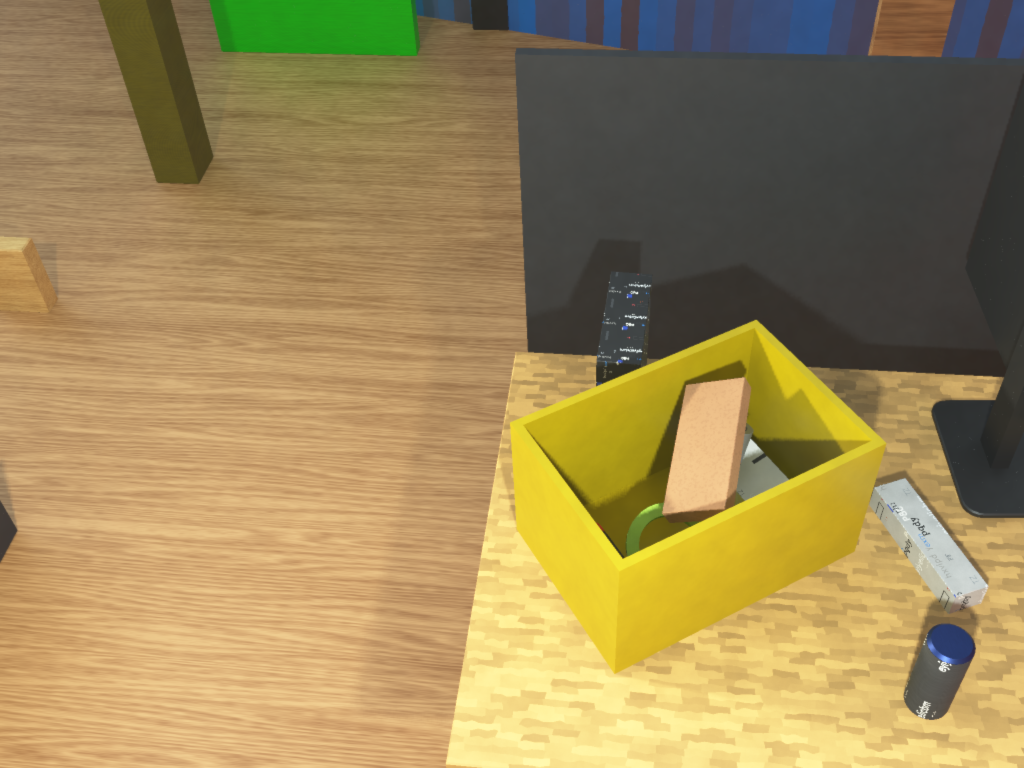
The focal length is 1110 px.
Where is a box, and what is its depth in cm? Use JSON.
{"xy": [928, 546], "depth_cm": 146.0}
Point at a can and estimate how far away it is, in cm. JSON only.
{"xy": [939, 671], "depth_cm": 125.6}
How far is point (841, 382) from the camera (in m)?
1.732
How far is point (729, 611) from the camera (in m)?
1.437
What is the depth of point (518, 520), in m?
1.532
